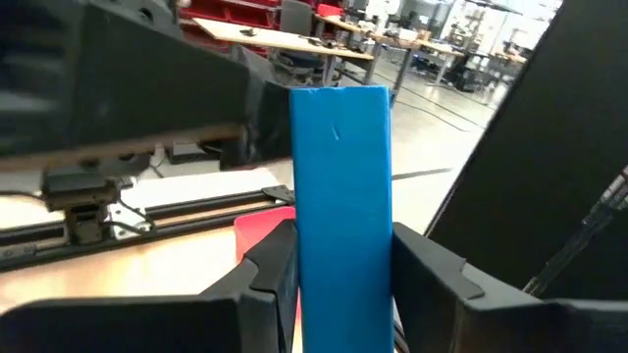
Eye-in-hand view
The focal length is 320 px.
Query: Find the depth of the surface at (430, 149). (in m)
Result: The range from the camera to the surface at (430, 149) is 3.75 metres.
Query: What's the z-distance of the surface at (504, 190) from the camera? (in m)
Result: In camera coordinates, the surface at (504, 190) has a depth of 1.29 metres.
Query: Estimate the real-world distance between the surface at (241, 251) and the surface at (461, 134). (in m)
Result: Going straight from the surface at (241, 251) to the surface at (461, 134) covers 4.64 metres.
Query: which one closer to camera, the surface at (524, 90) or the surface at (461, 134)?
Result: Of the surface at (524, 90) and the surface at (461, 134), the one in front from the camera's view is the surface at (524, 90).
Query: quick check: the surface at (566, 225) or the surface at (241, 251) closer to cam?
Result: Measured from the camera, the closer of the surface at (566, 225) and the surface at (241, 251) is the surface at (241, 251).
